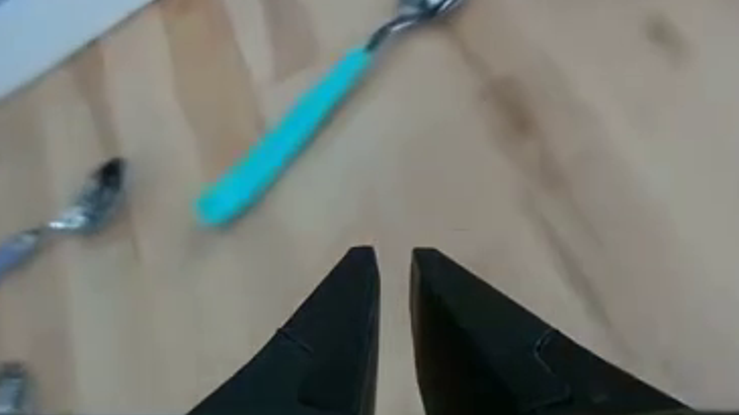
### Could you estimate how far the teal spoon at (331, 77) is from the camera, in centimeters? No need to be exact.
The depth is 31 cm.

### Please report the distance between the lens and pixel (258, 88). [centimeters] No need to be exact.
34 cm or so.

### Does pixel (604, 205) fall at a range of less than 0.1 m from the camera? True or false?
False

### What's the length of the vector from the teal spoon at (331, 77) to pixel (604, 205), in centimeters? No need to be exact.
Straight line: 14 cm.

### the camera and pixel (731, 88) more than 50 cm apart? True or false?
False

